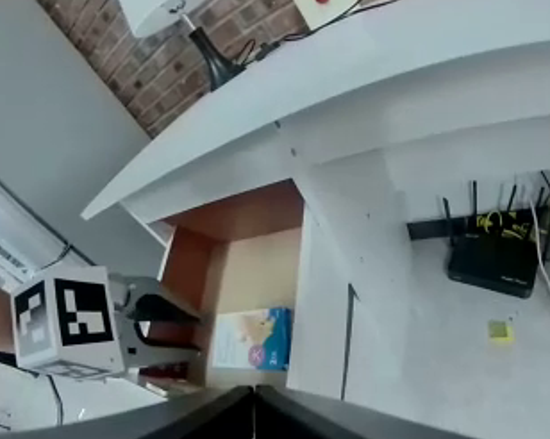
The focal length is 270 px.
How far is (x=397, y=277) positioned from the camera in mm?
616

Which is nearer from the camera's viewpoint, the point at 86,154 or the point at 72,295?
the point at 72,295

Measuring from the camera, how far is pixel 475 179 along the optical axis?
0.64 meters

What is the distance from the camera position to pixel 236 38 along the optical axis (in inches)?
27.16

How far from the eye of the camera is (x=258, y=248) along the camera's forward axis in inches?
18.95

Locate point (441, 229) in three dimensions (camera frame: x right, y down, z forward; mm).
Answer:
(563, 21, 840)

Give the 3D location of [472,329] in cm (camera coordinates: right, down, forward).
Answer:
(54.3, 28.1, 60.9)

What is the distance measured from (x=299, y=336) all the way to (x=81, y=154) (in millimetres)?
832

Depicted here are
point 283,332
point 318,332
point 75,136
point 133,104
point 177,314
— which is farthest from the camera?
point 133,104

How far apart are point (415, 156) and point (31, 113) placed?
3.461ft

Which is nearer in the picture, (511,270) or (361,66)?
(361,66)

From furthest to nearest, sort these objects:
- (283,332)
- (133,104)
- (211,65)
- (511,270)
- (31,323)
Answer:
(133,104)
(511,270)
(211,65)
(283,332)
(31,323)

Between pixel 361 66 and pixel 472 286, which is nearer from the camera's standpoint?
pixel 361 66

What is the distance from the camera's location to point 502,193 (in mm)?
674

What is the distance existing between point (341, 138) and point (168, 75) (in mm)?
819

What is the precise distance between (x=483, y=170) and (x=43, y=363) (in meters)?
0.88

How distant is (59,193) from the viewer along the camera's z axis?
63.8cm

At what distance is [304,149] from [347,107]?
0.193 ft

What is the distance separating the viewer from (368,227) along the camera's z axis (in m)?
0.45

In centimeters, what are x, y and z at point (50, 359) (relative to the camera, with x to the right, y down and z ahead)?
(-14.5, 8.7, 12.7)

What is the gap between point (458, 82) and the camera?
0.17 metres

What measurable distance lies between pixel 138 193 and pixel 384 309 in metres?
0.49

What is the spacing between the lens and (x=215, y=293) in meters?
0.49
